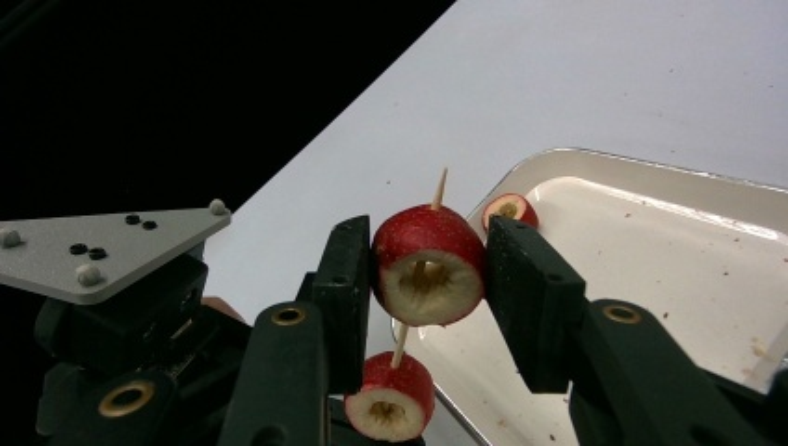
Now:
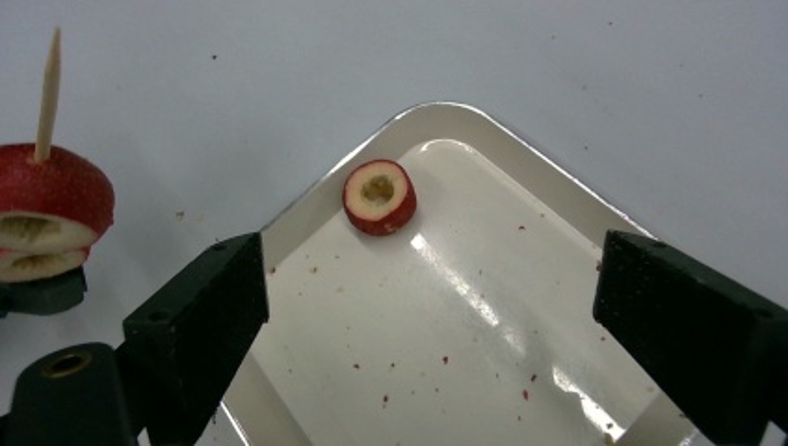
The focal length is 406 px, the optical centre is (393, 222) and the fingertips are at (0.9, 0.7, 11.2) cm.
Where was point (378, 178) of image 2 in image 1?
[504, 205]
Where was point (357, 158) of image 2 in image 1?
[489, 201]
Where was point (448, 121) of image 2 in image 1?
[555, 163]
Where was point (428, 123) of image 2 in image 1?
[539, 169]
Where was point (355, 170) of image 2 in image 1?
[488, 205]
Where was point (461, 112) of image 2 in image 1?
[561, 153]
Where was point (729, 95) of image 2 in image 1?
out of view
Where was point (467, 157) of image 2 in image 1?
[574, 184]
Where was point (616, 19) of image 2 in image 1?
[675, 65]
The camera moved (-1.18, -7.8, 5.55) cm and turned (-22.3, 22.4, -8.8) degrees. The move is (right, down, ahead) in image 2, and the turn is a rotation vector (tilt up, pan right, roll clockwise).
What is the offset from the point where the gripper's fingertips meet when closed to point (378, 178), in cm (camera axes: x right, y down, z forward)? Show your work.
Match in image 1: (504, 205)
Lens distortion: small
Corrected for the turn = (504, 205) rotated by (22.3, -22.4, 8.8) degrees = (358, 43)
Parallax in y = 43 − 178 = -135 px
Pixels from centre = 43 − 222 = -179 px
Depth = (focal length × move down − pixels from centre × move ahead) / parallax = (406 × (-7.8) − (-179) × 5.55) / (-135) = (-3166.8 − (-993.45)) / (-135) = -2173.35 / (-135) = 16.1 cm
Right of the camera = (x − centre x) × depth / focal length = (378 − 393) × 16.1 / 406 = -0.6 cm
Down from the camera = (y − centre y) × depth / focal length = (178 − 222) × 16.1 / 406 = -1.7 cm
From the fingertips = (right, down, depth) − fingertips = (-0.6, -1.7, 16.1) − (0.9, 0.7, 11.2) = (-1.5, -2.4, 4.9) cm
Between the fingers? no
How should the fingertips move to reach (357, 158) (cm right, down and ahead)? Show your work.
Match in image 1: (489, 201)
Lens distortion: small
Corrected for the turn = (489, 201) rotated by (22.3, -22.4, 8.8) degrees = (343, 35)
Parallax in y = 35 − 158 = -123 px
Pixels from centre = 35 − 222 = -187 px
Depth = (focal length × move down − pixels from centre × move ahead) / parallax = (406 × (-7.8) − (-187) × 5.55) / (-123) = (-3166.8 − (-1037.85)) / (-123) = -2128.95 / (-123) = 17.3 cm
Right of the camera = (x − centre x) × depth / focal length = (357 − 393) × 17.3 / 406 = -1.5 cm
Down from the camera = (y − centre y) × depth / focal length = (158 − 222) × 17.3 / 406 = -2.7 cm
From the fingertips = (right, down, depth) − fingertips = (-1.5, -2.7, 17.3) − (0.9, 0.7, 11.2) = (-2.4, -3.4, 6.1) cm
Between the fingers? no
